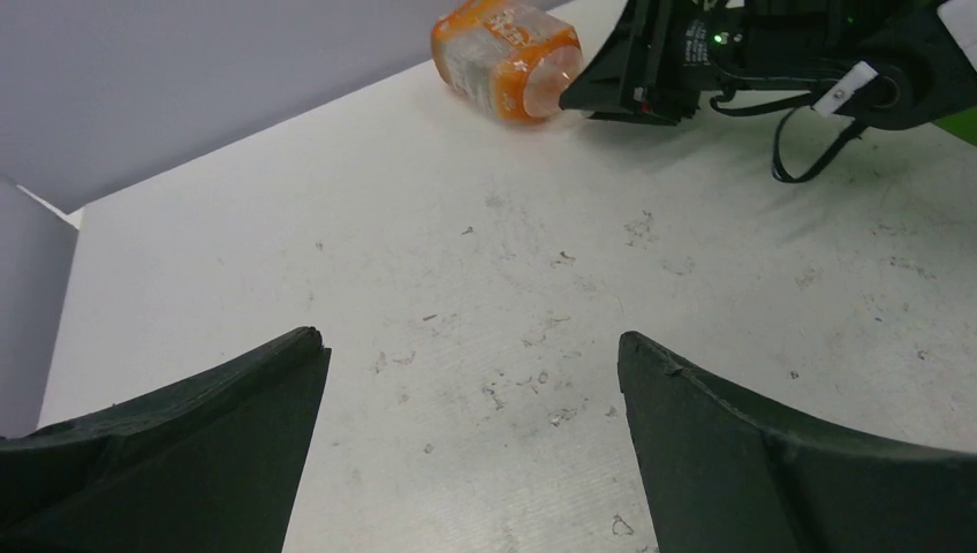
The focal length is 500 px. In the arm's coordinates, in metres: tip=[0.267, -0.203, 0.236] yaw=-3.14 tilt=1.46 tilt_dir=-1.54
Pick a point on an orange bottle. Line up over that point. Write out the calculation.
Orange bottle: at (504, 46)
Spot straight below the gripper: (553, 487)
Error right in the picture ~ -0.015 m
Error up in the picture ~ 0.387 m
Picture right, in the arm's axes = (cos(yaw), sin(yaw)) = (cos(-3.14), sin(-3.14)) = (-1.000, -0.002)
Picture up, in the arm's axes = (-sin(yaw), cos(yaw)) = (0.002, -1.000)
Move = error right * picture right + error up * picture up = -0.015 * (-1.000, -0.002) + 0.387 * (0.002, -1.000) = (0.016, -0.387) m
Goal = tip + move = (0.267, -0.203) + (0.016, -0.387) = (0.283, -0.590) m
Length of the move = sqrt(0.016**2 + (-0.387)**2) = 0.387 m
Lined up before the move (within 0.02 m)? 0.387 >= 0.02, so no
